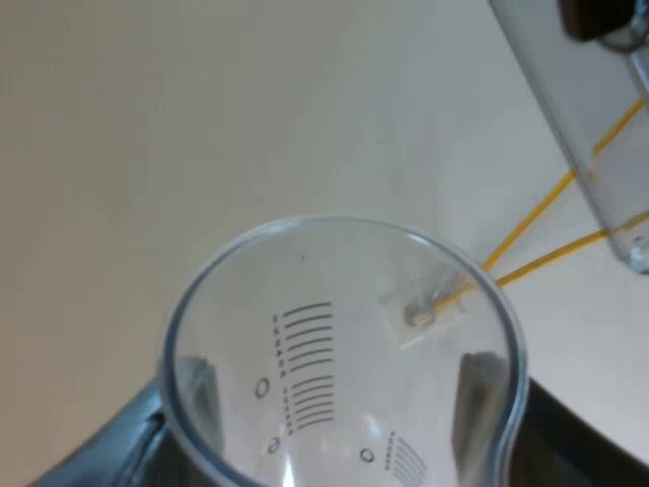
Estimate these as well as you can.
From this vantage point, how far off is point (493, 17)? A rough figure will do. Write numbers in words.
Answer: Eighty-two centimetres
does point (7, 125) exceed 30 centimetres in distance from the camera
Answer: Yes
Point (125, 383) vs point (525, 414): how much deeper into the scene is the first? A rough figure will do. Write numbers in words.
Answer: Sixty-three centimetres
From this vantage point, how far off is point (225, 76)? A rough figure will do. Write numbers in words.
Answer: Seventy-two centimetres
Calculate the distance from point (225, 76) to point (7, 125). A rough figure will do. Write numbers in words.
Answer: Twenty-five centimetres
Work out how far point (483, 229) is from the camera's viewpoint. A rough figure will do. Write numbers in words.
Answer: Eighty-four centimetres
